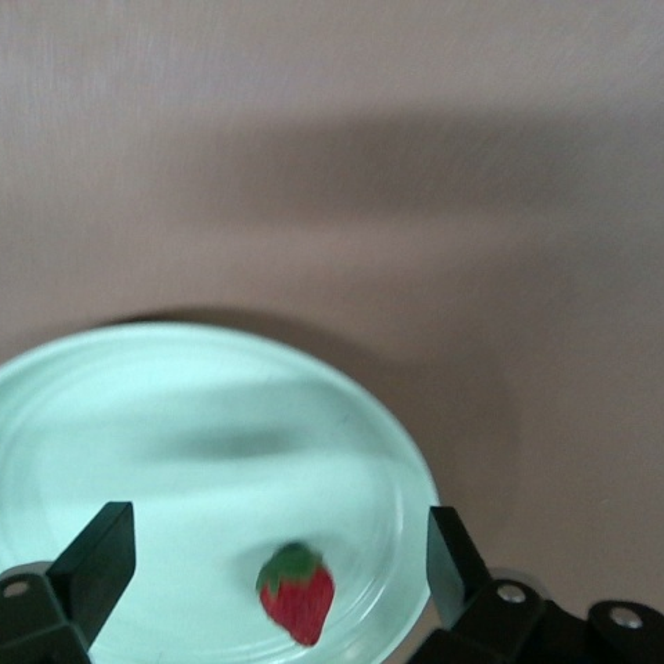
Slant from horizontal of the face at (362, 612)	28 deg
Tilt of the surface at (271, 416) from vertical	86 deg
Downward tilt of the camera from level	68 deg
